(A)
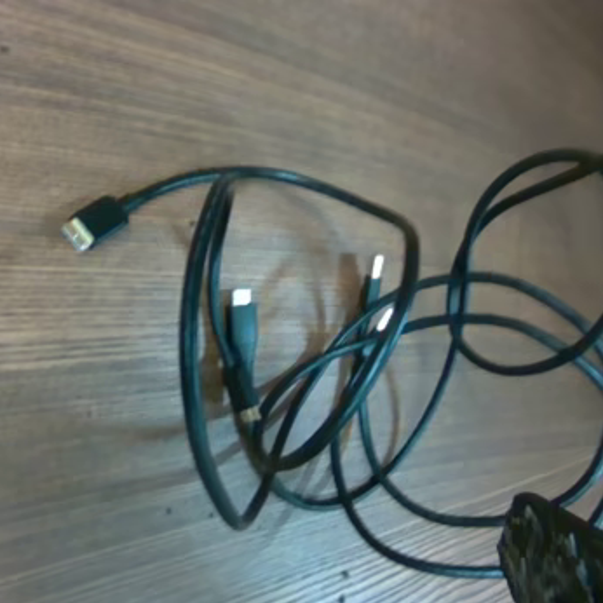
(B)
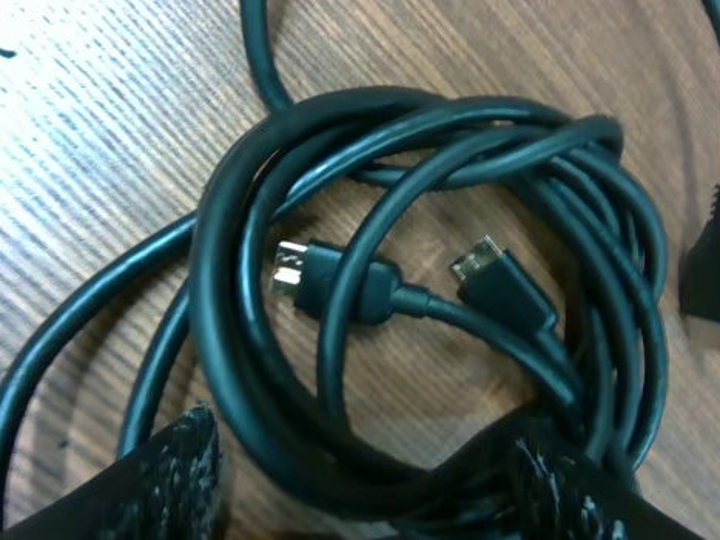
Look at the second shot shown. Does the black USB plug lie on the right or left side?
right
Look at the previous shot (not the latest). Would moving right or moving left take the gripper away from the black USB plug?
right
